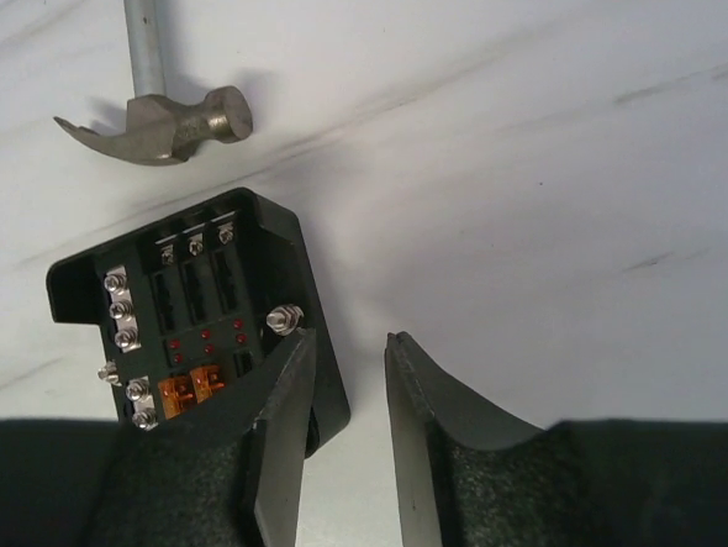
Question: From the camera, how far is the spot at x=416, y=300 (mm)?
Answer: Around 165 mm

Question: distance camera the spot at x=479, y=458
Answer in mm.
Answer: Around 43 mm

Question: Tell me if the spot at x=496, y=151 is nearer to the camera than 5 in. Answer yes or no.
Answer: No

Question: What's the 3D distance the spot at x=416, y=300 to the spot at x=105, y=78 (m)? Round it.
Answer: Around 0.17 m

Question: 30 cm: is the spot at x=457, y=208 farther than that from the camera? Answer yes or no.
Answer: No

